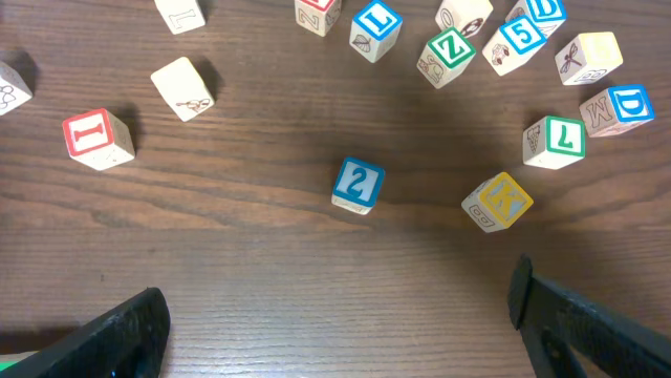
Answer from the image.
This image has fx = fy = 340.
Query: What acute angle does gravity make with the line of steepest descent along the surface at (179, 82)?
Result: around 89 degrees
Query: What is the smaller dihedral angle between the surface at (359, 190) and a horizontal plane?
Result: around 1 degree
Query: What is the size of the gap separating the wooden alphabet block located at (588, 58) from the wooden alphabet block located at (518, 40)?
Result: around 1.0 inches
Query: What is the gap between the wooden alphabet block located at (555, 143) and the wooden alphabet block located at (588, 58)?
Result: around 2.0 inches
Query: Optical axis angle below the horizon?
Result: around 76 degrees
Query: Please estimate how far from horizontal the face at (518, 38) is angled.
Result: around 3 degrees
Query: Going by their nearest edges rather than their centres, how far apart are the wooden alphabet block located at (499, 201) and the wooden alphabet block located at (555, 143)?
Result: around 1.4 inches
